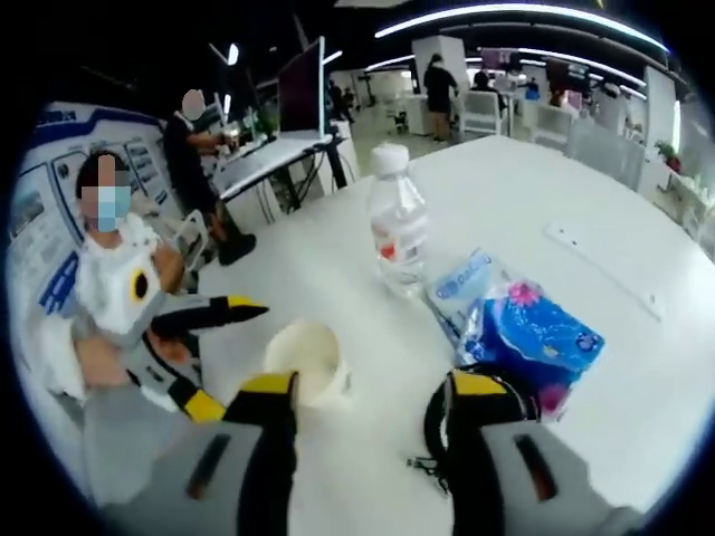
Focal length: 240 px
Of the surface at (480, 261) and the surface at (407, 241), the one farther from the camera is the surface at (480, 261).
Of the surface at (509, 348) and the surface at (342, 76), the one farther from the camera is the surface at (342, 76).
Of the surface at (287, 314) and the surface at (320, 370), the one farther from the camera is the surface at (287, 314).
The depth of the surface at (277, 353) is 18 centimeters.
The actual distance between the surface at (480, 261) and the surface at (407, 241) is close to 12 centimeters.
